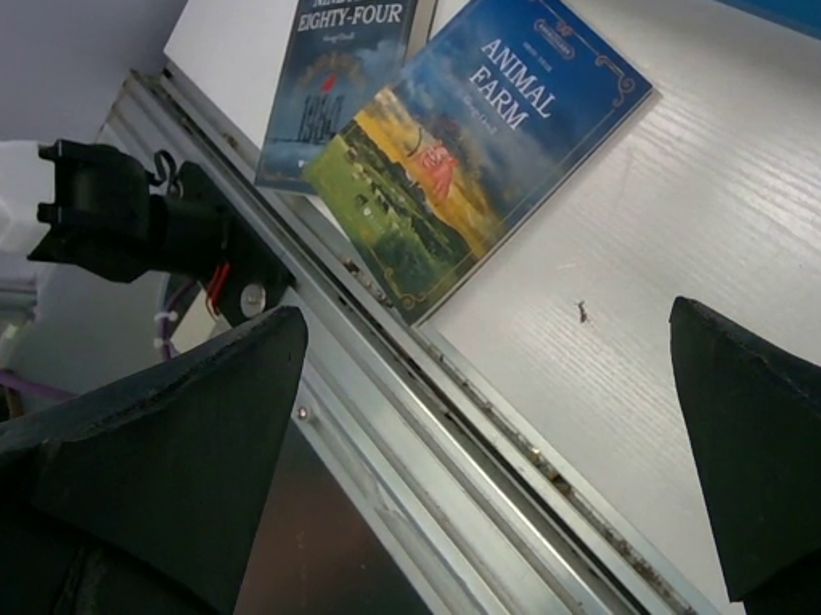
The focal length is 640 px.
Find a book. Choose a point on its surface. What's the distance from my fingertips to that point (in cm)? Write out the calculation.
Where the fingertips would meet: pixel (484, 316), depth ≈ 14.9 cm
Book: pixel (513, 92), depth ≈ 39.4 cm
Forward = object depth − fingertip depth = 39.4 − 14.9 = 24.5 cm
Right of the fingertips ≈ 0.9 cm
Down from the fingertips ≈ -10.7 cm
Distance = √(forward² + right² + down²) = √(24.5² + 0.9² + (-10.7)²) = 26.7 cm
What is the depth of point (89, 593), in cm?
7.4
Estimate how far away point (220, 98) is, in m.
0.59
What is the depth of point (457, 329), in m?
0.40
